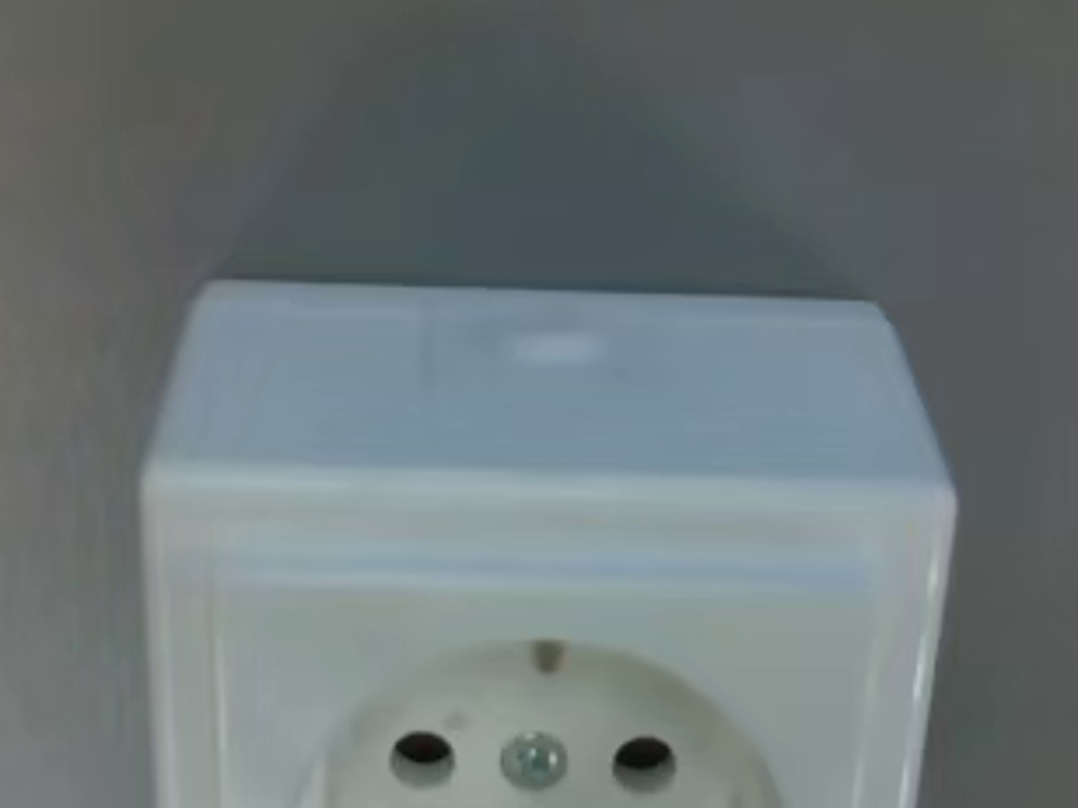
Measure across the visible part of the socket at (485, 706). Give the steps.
True span ~ 5.8 cm
Endpoints: (153, 703), (922, 712)
Span in pixels = sqrt((922 - 153)**2 + (712 - 703)**2) = 769 px
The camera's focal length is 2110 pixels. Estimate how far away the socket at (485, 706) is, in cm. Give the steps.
Depth = focal length * true span / span in pixels = 2110 * 5.8 / 769 = 15.9 cm
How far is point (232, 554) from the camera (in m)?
0.152
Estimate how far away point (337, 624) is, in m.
0.154
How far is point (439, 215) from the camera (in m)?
0.192
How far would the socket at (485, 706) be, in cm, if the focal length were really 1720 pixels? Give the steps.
Depth = focal length * true span / span in pixels = 1720 * 5.8 / 769 = 13.0 cm
